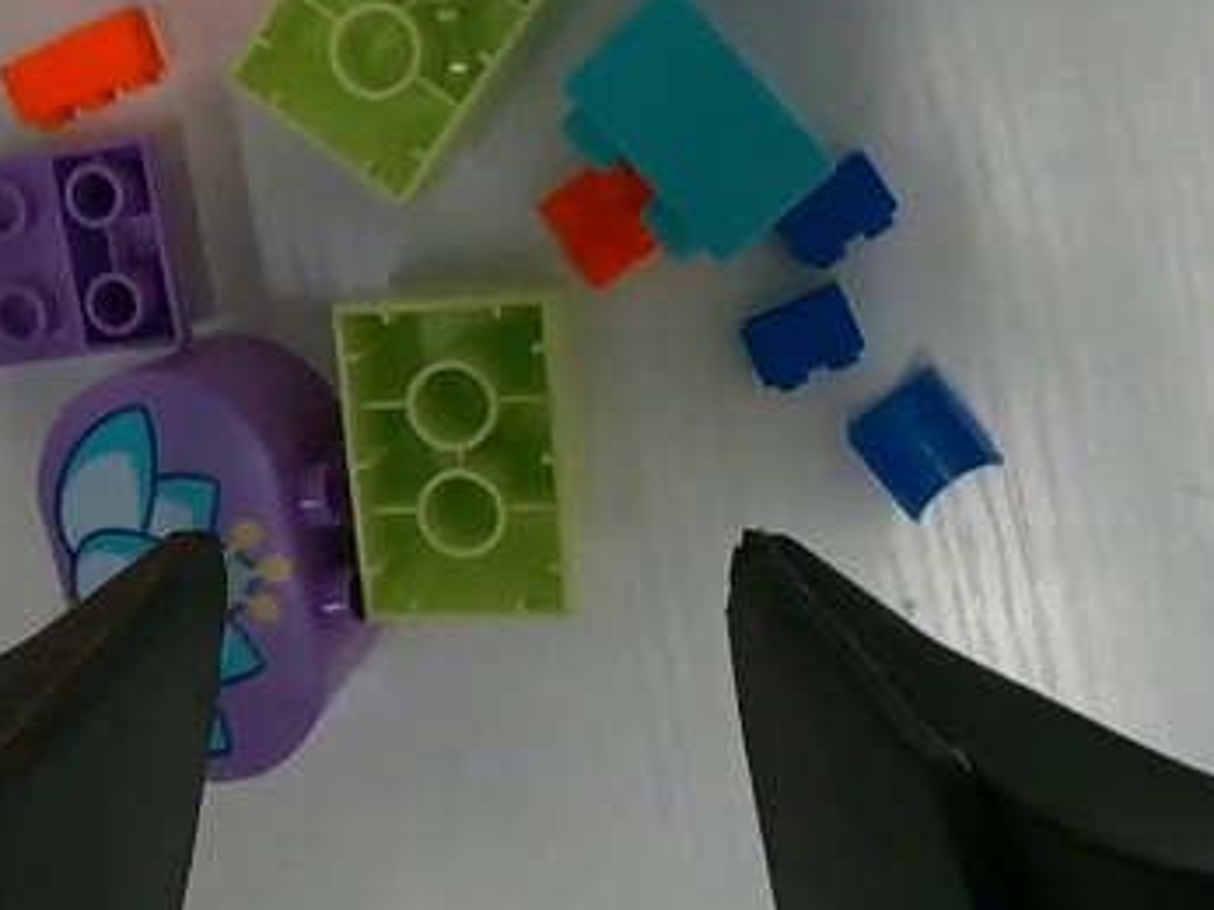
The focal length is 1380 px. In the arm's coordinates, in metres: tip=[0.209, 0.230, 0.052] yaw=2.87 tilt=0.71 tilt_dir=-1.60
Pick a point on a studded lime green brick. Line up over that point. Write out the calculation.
Studded lime green brick: pixel (453, 393)
Where the gripper would land: (548, 463)
Offset right in the picture ~ -0.014 m
Offset up in the picture ~ 0.010 m
Picture right, in the arm's axes = (cos(yaw), sin(yaw)) = (cos(2.87), sin(2.87)) = (-0.963, 0.268)
Picture up, in the arm's axes = (-sin(yaw), cos(yaw)) = (-0.268, -0.963)
Move = offset right * picture right + offset up * picture up = -0.014 * (-0.963, 0.268) + 0.010 * (-0.268, -0.963) = (0.011, -0.013) m
New position = tip + move = (0.209, 0.230) + (0.011, -0.013) = (0.220, 0.217) m
Distance to move = sqrt(0.011**2 + (-0.013)**2) = 0.017 m
Lined up to begin with (within 0.02 m)? 0.017 < 0.02, so yes
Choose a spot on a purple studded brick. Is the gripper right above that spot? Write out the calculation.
Purple studded brick: pixel (8, 260)
Where the gripper would land: (548, 463)
Offset right in the picture ~ -0.083 m
Offset up in the picture ~ 0.029 m
Picture right, in the arm's axes = (cos(yaw), sin(yaw)) = (cos(2.87), sin(2.87)) = (-0.963, 0.268)
Picture up, in the arm's axes = (-sin(yaw), cos(yaw)) = (-0.268, -0.963)
Move = offset right * picture right + offset up * picture up = -0.083 * (-0.963, 0.268) + 0.029 * (-0.268, -0.963) = (0.072, -0.050) m
New position = tip + move = (0.209, 0.230) + (0.072, -0.050) = (0.281, 0.180) m
Distance to move = sqrt(0.072**2 + (-0.050)**2) = 0.088 m
Lined up (within 0.02 m)? 0.088 >= 0.02, so no
